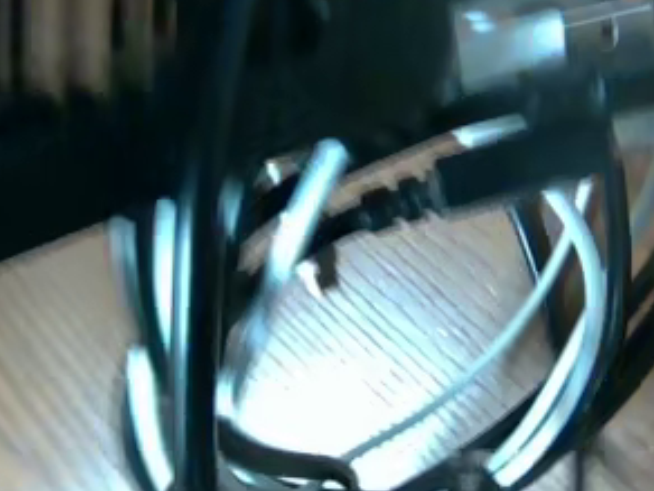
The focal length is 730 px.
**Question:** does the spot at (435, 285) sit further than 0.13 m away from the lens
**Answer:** Yep.

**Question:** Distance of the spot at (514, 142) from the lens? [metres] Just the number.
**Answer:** 0.089

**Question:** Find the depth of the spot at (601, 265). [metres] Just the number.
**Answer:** 0.153

